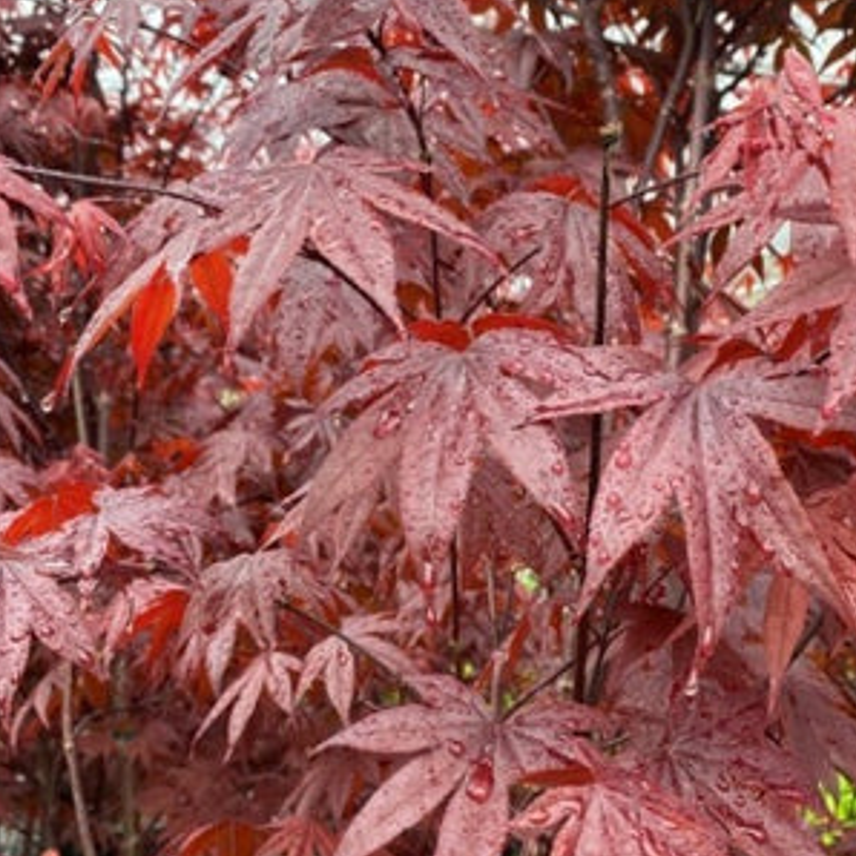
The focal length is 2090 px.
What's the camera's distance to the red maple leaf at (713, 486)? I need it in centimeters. 53.8 cm
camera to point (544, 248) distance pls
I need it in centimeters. 70.8 cm
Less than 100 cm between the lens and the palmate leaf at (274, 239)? yes
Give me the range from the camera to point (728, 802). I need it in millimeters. 600 mm
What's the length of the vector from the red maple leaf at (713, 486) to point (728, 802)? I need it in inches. 4.5 in
